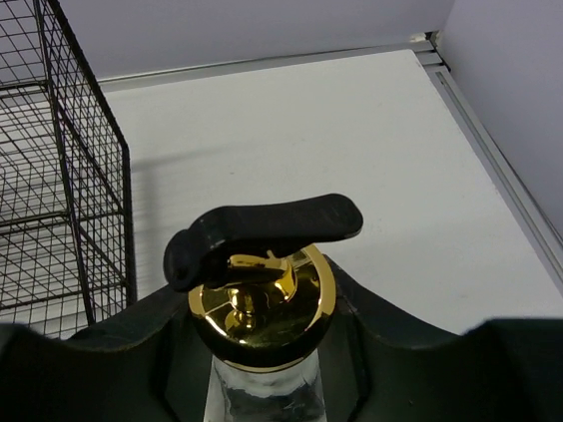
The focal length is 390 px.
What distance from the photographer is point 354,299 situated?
0.315ft

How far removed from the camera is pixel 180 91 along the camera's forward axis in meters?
0.501

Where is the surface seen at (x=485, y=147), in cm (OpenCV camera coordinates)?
(24.3, -7.6, 47.6)

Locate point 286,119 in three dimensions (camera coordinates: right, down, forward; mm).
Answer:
(6, -111, 475)

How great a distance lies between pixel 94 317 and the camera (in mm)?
230

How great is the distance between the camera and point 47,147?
43.8 cm

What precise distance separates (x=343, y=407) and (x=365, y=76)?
0.493m

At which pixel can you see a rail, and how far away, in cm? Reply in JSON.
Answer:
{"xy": [507, 184], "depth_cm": 44.8}

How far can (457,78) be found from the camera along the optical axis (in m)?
0.555

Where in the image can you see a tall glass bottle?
[263,297]

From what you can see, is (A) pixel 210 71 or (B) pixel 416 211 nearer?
(B) pixel 416 211

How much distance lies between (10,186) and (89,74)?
0.635 feet

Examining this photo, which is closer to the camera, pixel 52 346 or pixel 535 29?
pixel 52 346

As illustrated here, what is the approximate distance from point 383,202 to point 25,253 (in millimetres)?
360

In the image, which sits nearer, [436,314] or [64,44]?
[64,44]

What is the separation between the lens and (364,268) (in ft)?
1.225

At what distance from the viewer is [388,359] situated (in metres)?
0.051

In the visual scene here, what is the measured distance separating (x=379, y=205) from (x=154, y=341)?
1.202 feet

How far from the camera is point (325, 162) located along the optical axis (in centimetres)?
44.0
